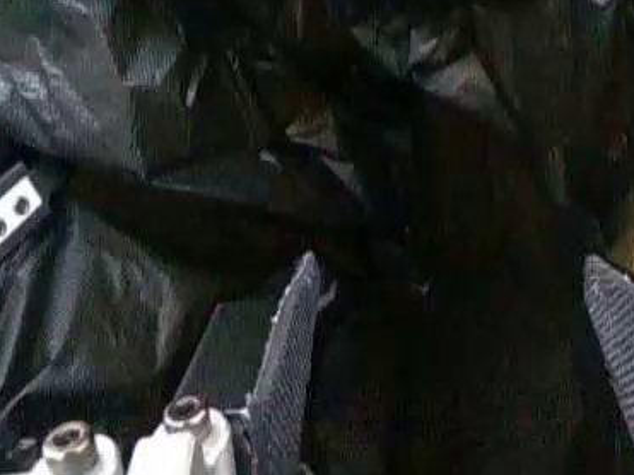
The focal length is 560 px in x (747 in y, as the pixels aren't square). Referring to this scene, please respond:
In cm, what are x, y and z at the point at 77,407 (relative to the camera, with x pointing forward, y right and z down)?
(21.4, -8.8, 4.8)

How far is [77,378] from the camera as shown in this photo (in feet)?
0.70

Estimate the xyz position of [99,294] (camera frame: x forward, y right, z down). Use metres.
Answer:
(0.217, -0.080, 0.017)

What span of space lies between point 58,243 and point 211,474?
0.17 m

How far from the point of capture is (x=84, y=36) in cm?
19.0

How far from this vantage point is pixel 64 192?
0.715ft

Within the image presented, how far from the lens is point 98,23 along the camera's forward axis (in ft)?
0.61

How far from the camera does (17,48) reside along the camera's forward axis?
197 millimetres

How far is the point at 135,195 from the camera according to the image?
0.21 metres

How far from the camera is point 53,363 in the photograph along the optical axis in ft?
0.69

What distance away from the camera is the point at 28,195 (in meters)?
0.21

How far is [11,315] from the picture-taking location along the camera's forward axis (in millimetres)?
210

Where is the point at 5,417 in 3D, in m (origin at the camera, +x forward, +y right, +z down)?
(0.208, -0.110, 0.049)

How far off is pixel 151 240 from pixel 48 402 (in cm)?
5.7

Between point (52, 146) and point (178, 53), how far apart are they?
5.2cm
